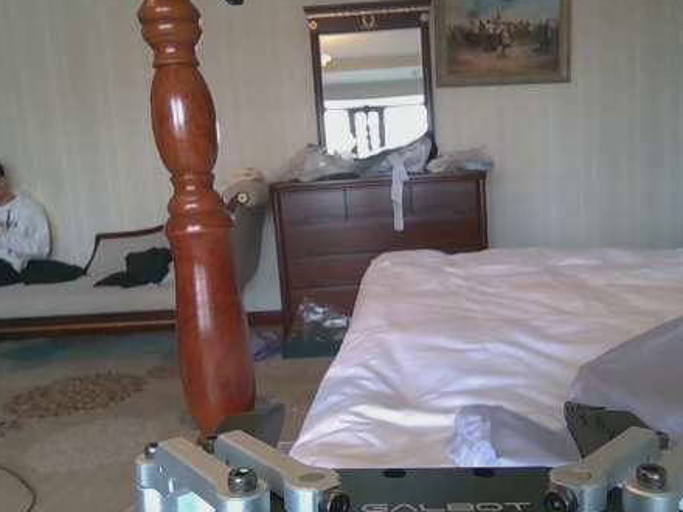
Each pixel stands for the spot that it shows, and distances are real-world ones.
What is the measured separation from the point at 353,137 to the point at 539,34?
4.175 ft

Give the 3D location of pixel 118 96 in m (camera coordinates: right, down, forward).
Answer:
(-1.356, -0.974, 3.897)

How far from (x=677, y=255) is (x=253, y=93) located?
9.137 feet

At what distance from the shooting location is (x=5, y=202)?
3889 mm

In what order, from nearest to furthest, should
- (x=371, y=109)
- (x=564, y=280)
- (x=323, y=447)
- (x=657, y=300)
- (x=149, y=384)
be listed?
1. (x=323, y=447)
2. (x=657, y=300)
3. (x=564, y=280)
4. (x=149, y=384)
5. (x=371, y=109)

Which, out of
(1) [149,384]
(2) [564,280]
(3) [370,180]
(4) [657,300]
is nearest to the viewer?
(4) [657,300]

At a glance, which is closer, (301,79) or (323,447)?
(323,447)

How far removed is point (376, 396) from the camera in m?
0.702

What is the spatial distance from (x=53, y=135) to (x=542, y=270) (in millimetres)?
3456

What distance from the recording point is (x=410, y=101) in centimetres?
369.0

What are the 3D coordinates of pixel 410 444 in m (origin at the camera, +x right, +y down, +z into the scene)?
(0.065, 0.177, 0.565)

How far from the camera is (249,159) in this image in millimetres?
3865

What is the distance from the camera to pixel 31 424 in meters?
2.509

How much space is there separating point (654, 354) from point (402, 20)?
3.403 metres

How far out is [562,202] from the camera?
146.70 inches

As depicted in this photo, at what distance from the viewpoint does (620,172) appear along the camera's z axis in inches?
144.54

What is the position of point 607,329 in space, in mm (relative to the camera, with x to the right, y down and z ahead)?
(389, 108, 862)

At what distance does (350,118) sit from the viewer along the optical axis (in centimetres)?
372.9

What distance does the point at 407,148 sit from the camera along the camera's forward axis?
334.7 centimetres

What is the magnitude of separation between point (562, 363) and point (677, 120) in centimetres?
349.0

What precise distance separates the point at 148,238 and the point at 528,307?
10.399ft

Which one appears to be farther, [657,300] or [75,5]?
[75,5]

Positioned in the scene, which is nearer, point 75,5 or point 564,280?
point 564,280
